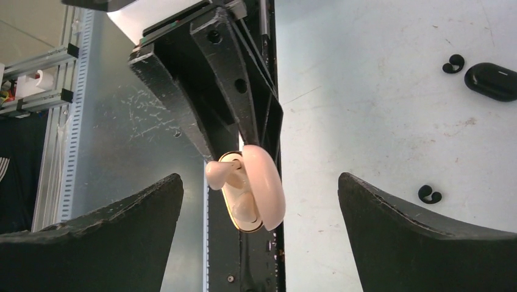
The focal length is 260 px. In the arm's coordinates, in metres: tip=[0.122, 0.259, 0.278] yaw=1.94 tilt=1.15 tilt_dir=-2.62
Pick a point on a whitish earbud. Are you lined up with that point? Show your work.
Whitish earbud: at (217, 170)
Going straight down, the gripper lands at: (259, 177)
Gap right in the picture ≈ -0.026 m
Gap up in the picture ≈ 0.006 m
Picture right, in the arm's axes = (cos(yaw), sin(yaw)) = (cos(1.94), sin(1.94)) = (-0.361, 0.933)
Picture up, in the arm's axes = (-sin(yaw), cos(yaw)) = (-0.933, -0.361)
Move = gap right × picture right + gap up × picture up = -0.026 × (-0.361, 0.933) + 0.006 × (-0.933, -0.361) = (0.004, -0.026) m
Goal = tip + move = (0.122, 0.259) + (0.004, -0.026) = (0.126, 0.233) m
Distance to move = √(0.004² + (-0.026)²) = 0.026 m
Lined up (within 0.02 m)? 0.026 ≥ 0.02, so no
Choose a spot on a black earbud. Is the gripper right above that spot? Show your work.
Black earbud: at (453, 67)
Going straight down, the gripper lands at: (259, 177)
Gap right in the picture ≈ 0.196 m
Gap up in the picture ≈ 0.175 m
Picture right, in the arm's axes = (cos(yaw), sin(yaw)) = (cos(1.94), sin(1.94)) = (-0.361, 0.933)
Picture up, in the arm's axes = (-sin(yaw), cos(yaw)) = (-0.933, -0.361)
Move = gap right × picture right + gap up × picture up = 0.196 × (-0.361, 0.933) + 0.175 × (-0.933, -0.361) = (-0.234, 0.120) m
Goal = tip + move = (0.122, 0.259) + (-0.234, 0.120) = (-0.112, 0.379) m
Distance to move = √((-0.234)² + 0.120²) = 0.263 m
Lined up (within 0.02 m)? 0.263 ≥ 0.02, so no
